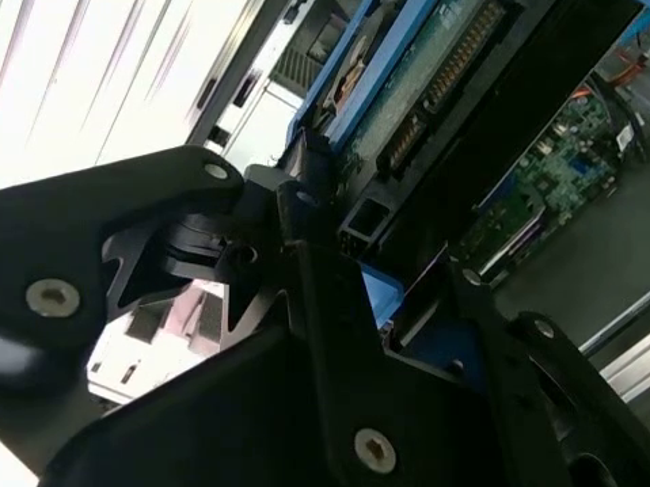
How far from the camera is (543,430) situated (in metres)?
0.08

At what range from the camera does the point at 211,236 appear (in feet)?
0.35

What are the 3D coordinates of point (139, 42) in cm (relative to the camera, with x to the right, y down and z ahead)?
(-16.1, -17.4, 45.6)

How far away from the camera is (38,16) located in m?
0.44

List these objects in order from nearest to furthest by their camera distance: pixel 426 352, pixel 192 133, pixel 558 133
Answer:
pixel 426 352
pixel 558 133
pixel 192 133

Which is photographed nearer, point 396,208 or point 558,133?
point 396,208

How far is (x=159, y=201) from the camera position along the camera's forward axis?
0.09 m

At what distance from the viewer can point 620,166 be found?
1.625 feet

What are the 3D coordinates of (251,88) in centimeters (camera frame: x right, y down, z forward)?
(-4.2, -8.9, 30.6)

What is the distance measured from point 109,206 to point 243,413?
0.04m

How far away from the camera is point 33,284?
0.07 m

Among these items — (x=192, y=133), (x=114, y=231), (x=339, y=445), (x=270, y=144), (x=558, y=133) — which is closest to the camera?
(x=339, y=445)

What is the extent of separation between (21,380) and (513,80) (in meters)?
0.10

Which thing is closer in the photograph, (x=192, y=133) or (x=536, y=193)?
(x=536, y=193)

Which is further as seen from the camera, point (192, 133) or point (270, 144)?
point (192, 133)

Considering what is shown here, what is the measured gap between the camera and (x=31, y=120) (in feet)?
1.63

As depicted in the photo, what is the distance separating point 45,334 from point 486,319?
0.08 metres

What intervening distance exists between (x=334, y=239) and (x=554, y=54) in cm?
5.5

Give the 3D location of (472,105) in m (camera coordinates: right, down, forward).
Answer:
(0.029, -0.028, 0.106)

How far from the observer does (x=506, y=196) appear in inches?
19.40

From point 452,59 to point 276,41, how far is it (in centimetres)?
20.3

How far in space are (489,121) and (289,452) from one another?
7.4 centimetres

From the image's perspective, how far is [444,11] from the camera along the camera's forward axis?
11.7cm
